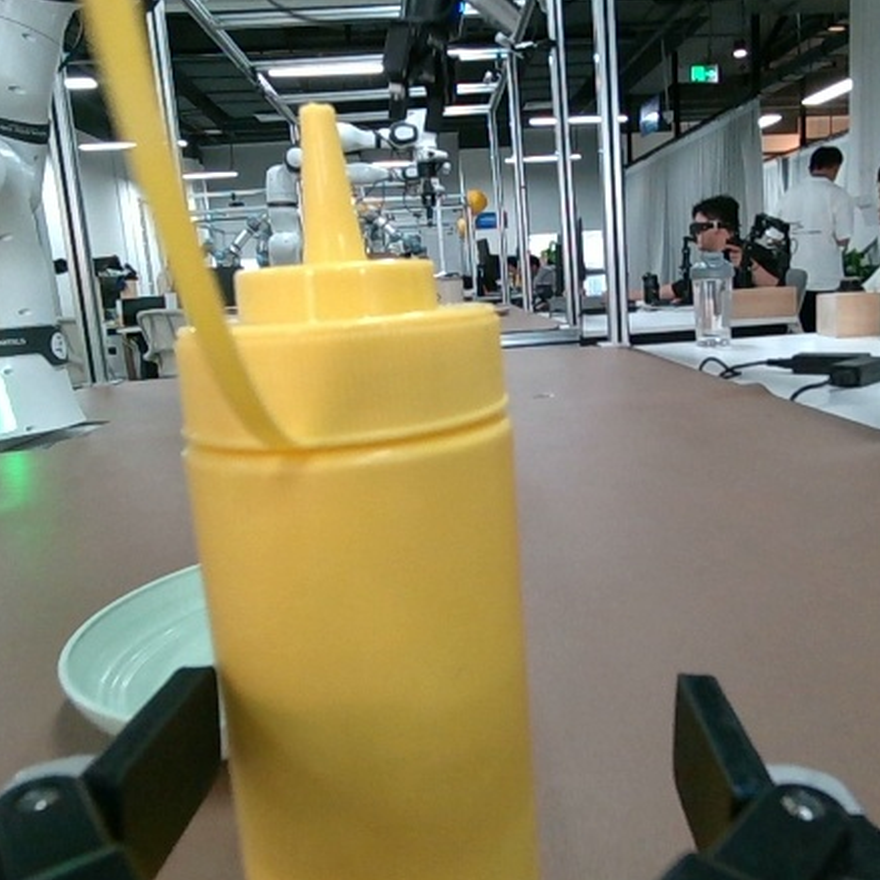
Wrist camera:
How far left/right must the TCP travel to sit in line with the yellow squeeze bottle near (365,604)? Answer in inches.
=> left: 0.5in
